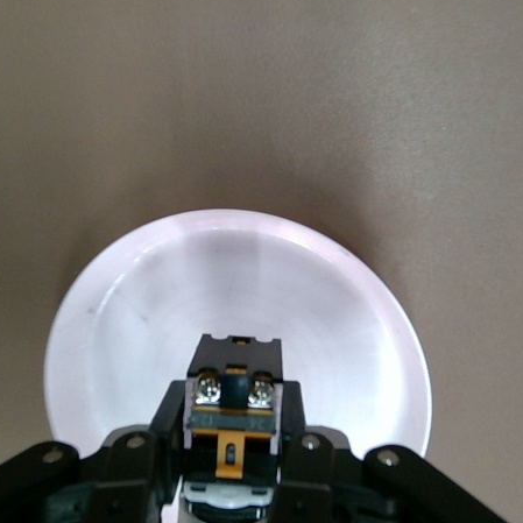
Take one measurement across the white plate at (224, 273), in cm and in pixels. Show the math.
Real span ≈ 17.3 cm
Edges: (51, 332), (415, 334)
Apparent span = sqrt((415 - 51)^2 + (334 - 332)^2) = 364 px
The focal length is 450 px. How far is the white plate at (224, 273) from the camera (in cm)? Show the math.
Distance from the camera = focal length * real span / apparent span = 450 * 17.3 / 364 = 21.4 cm
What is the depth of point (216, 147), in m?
0.209
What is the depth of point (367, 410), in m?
0.216
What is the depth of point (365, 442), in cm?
21.9
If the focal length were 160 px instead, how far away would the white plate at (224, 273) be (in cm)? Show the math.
Distance from the camera = focal length * real span / apparent span = 160 * 17.3 / 364 = 7.6 cm
